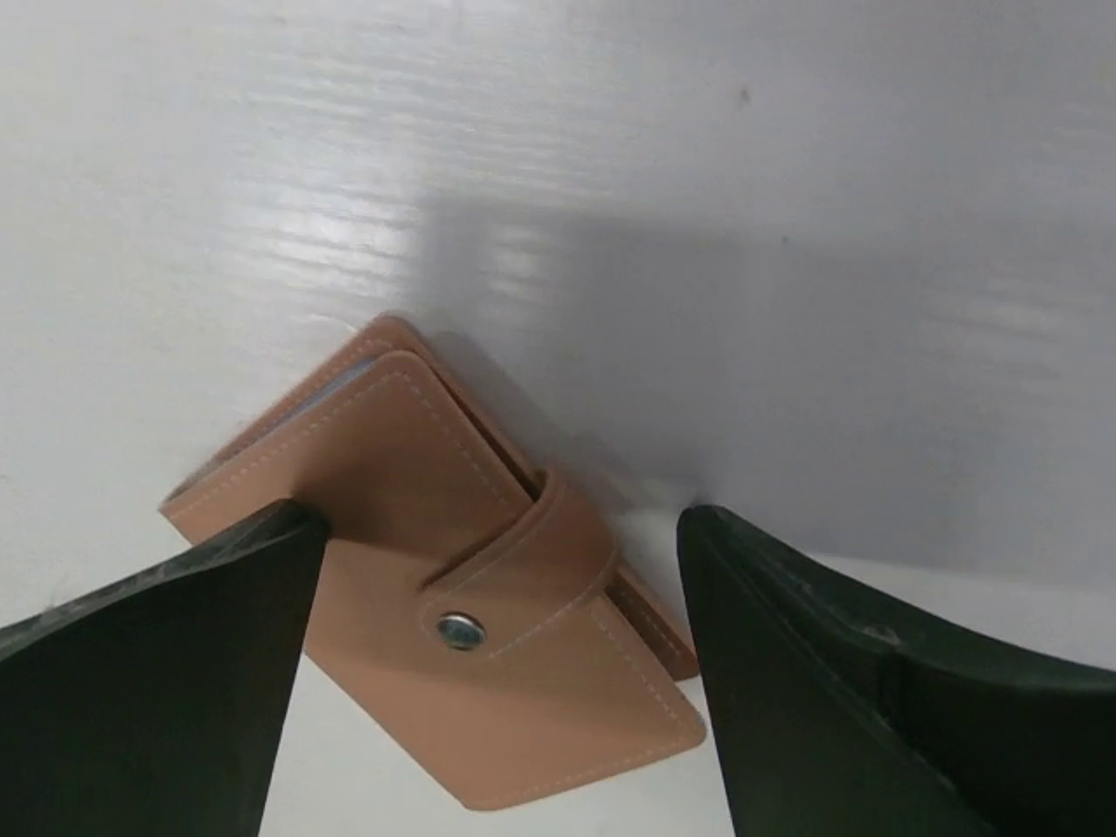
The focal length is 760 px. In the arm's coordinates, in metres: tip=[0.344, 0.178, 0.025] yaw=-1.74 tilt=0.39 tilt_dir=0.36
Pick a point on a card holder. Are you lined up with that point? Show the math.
Card holder: at (492, 635)
Where the gripper would land: (497, 507)
Error right in the image ≈ 0.001 m
Error up in the image ≈ -0.025 m
Image right, in the arm's axes = (cos(yaw), sin(yaw)) = (cos(-1.74), sin(-1.74)) = (-0.168, -0.986)
Image up, in the arm's axes = (-sin(yaw), cos(yaw)) = (0.986, -0.168)
Move = error right * image right + error up * image up = 0.001 * (-0.168, -0.986) + (-0.025) * (0.986, -0.168) = (-0.025, 0.003) m
New position = tip + move = (0.344, 0.178) + (-0.025, 0.003) = (0.319, 0.181) m
Distance to move = sqrt((-0.025)^2 + 0.003^2) = 0.025 m
Lined up (within 0.02 m)? 0.025 >= 0.02, so no
